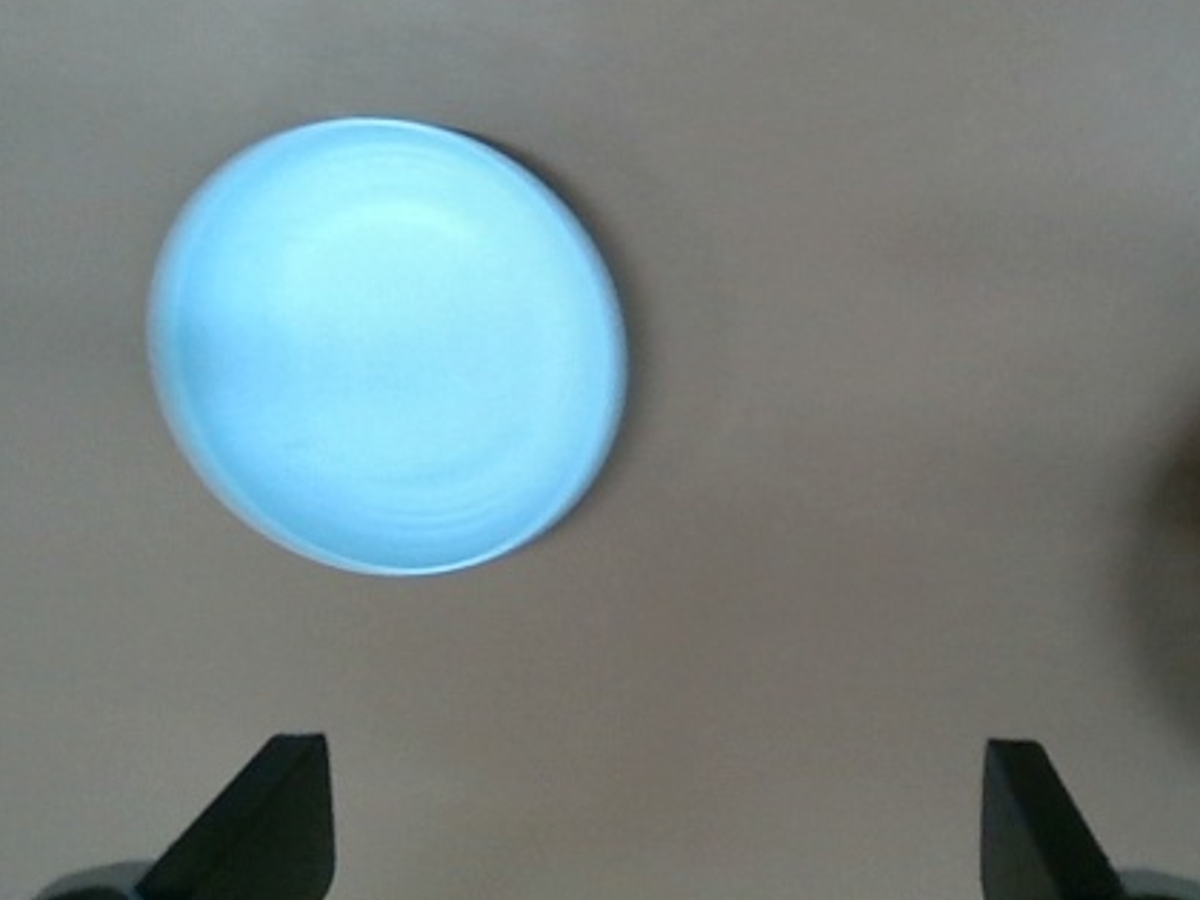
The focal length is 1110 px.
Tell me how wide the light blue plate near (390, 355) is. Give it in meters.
0.20
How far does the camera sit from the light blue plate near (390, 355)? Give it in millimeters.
487
